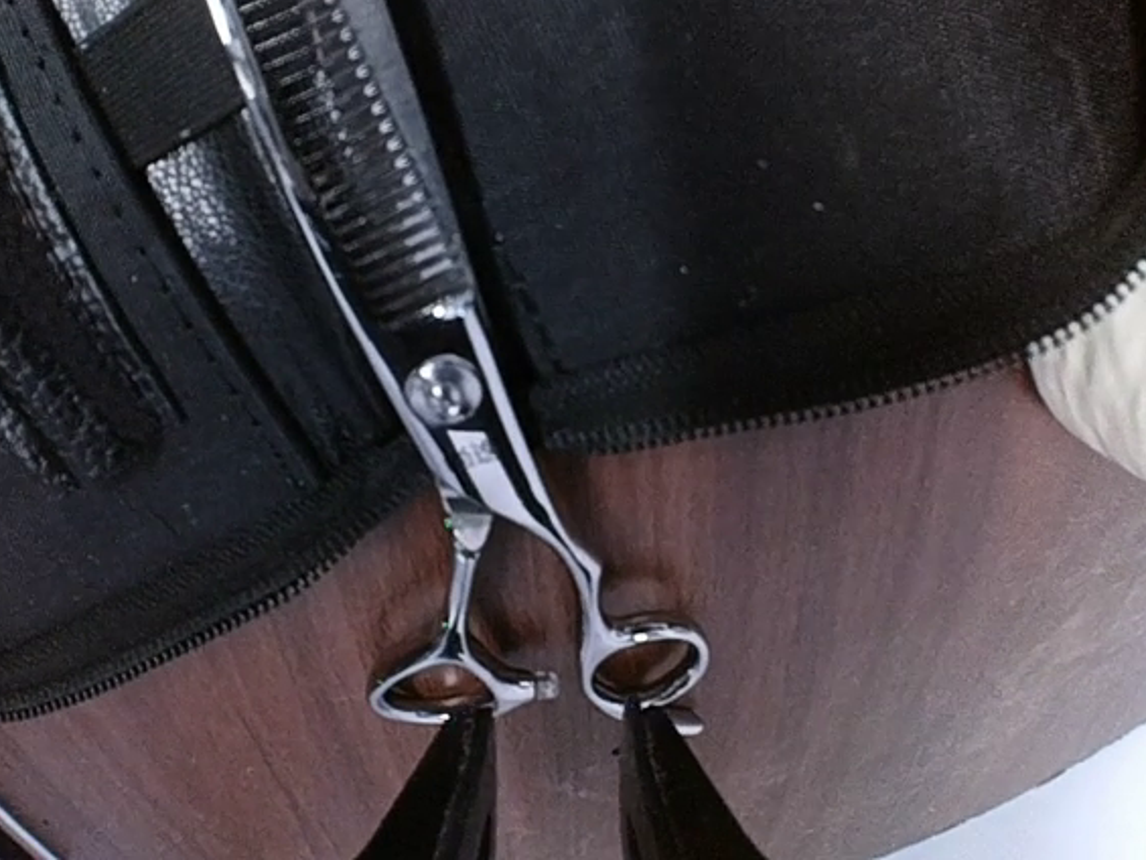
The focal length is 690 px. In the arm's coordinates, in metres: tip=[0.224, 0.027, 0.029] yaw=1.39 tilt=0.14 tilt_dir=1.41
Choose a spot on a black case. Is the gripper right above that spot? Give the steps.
Black case: at (796, 151)
Going straight down, the gripper lands at: (539, 635)
Error right in the image ≈ 0.027 m
Error up in the image ≈ 0.081 m
Image right, in the arm's axes = (cos(yaw), sin(yaw)) = (cos(1.39), sin(1.39)) = (0.180, 0.984)
Image up, in the arm's axes = (-sin(yaw), cos(yaw)) = (-0.984, 0.180)
Move = error right · image right + error up · image up = 0.027 · (0.180, 0.984) + 0.081 · (-0.984, 0.180) = (-0.075, 0.041) m
Goal = tip + move = (0.224, 0.027) + (-0.075, 0.041) = (0.149, 0.068) m
Length of the move = √((-0.075)² + 0.041²) = 0.085 m
Lined up (within 0.02 m)? 0.085 ≥ 0.02, so no
